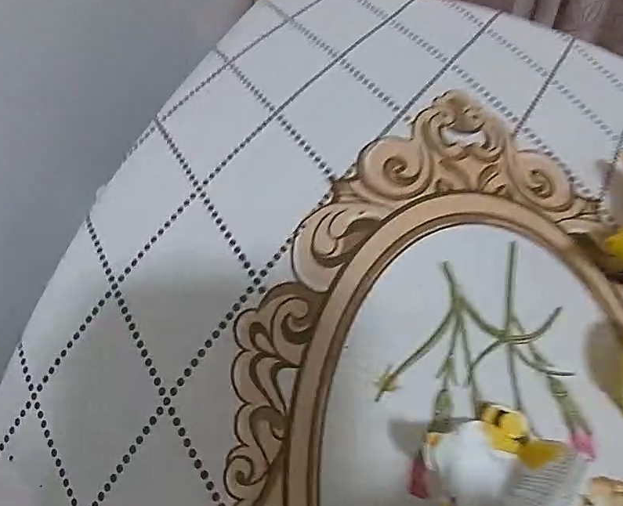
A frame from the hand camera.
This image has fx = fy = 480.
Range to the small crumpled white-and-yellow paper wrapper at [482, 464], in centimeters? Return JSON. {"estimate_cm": 14.7}
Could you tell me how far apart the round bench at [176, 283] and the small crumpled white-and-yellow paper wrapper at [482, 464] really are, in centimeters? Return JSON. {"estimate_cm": 14.5}
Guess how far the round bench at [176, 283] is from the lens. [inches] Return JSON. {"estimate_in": 8.1}
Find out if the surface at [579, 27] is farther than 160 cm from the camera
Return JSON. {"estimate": false}
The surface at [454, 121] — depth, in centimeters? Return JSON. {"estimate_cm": 24.8}
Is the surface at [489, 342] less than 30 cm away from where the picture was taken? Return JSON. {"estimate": true}
